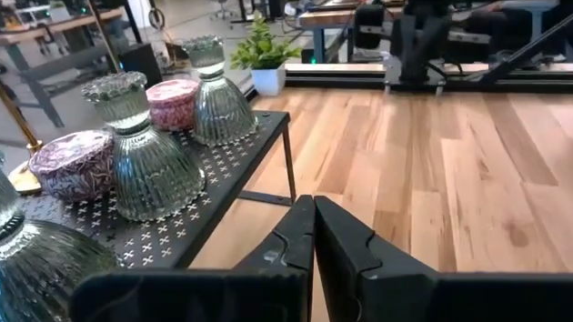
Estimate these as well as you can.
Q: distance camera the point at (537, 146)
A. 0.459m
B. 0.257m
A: A
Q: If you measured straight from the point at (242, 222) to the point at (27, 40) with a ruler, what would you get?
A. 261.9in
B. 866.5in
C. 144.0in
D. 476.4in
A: C
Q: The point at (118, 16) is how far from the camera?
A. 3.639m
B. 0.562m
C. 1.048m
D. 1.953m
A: A
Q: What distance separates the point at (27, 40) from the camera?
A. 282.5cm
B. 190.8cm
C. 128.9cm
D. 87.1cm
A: A
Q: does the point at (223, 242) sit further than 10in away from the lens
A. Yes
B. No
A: A
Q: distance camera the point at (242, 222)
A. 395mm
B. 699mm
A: A
